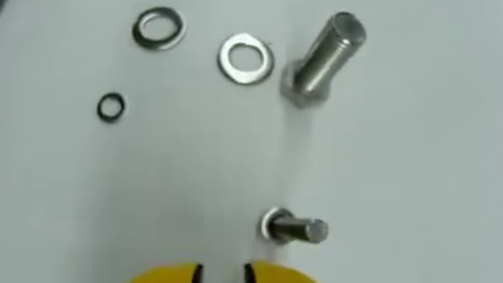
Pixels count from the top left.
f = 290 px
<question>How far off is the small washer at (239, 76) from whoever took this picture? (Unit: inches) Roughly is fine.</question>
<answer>about 7in</answer>
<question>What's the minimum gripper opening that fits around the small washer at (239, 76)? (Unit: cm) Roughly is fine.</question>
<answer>about 4cm</answer>
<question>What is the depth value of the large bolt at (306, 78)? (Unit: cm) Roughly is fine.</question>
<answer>about 15cm</answer>
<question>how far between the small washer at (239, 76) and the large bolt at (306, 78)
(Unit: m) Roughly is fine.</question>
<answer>about 0.04m</answer>
